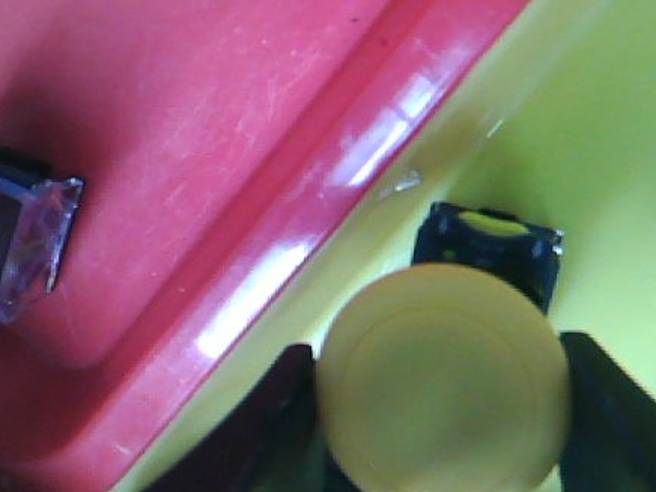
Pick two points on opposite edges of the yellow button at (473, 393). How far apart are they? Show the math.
Physical size ≈ 3.5 cm
Edge pixels: (318, 393), (567, 393)
Size in the image = 567 − 318 = 249 px
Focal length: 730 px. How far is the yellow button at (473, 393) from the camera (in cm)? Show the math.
Depth = focal length × physical size / size in the image = 730 × 3.5 / 249 = 10.3 cm
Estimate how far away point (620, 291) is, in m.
0.17
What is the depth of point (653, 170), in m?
0.17
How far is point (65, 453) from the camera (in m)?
0.16
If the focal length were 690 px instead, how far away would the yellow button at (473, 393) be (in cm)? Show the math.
Depth = focal length × physical size / size in the image = 690 × 3.5 / 249 = 9.7 cm
